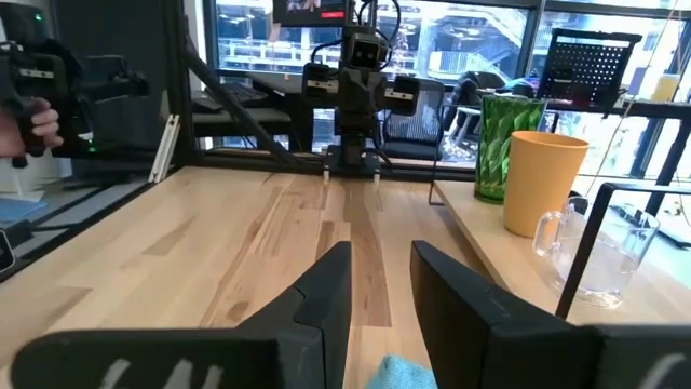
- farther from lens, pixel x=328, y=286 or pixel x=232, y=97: pixel x=232, y=97
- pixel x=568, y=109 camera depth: 2295 mm
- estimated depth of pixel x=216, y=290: 377 mm
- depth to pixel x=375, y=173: 757 mm
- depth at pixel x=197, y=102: 1009 mm
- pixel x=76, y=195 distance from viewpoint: 2720 mm
